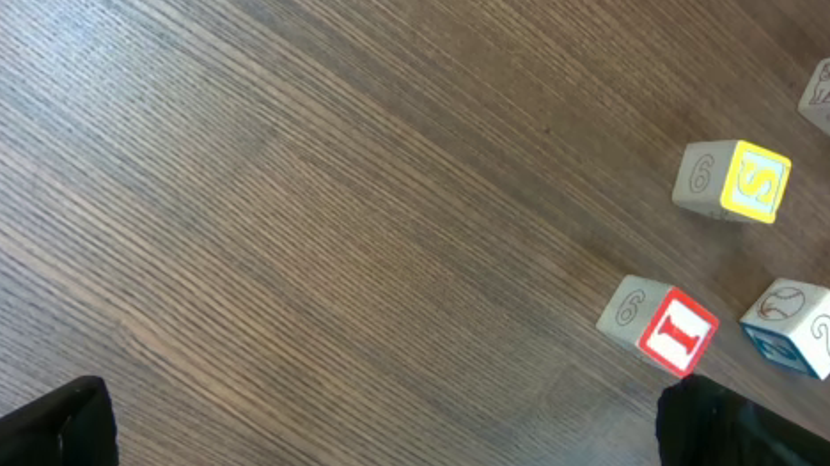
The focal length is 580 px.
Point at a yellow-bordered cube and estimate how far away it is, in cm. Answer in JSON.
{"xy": [759, 167], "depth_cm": 24.2}
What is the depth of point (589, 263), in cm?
26.0
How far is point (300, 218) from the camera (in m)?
0.232
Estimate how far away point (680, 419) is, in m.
0.095
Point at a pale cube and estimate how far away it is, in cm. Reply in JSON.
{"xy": [804, 332], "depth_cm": 25.2}
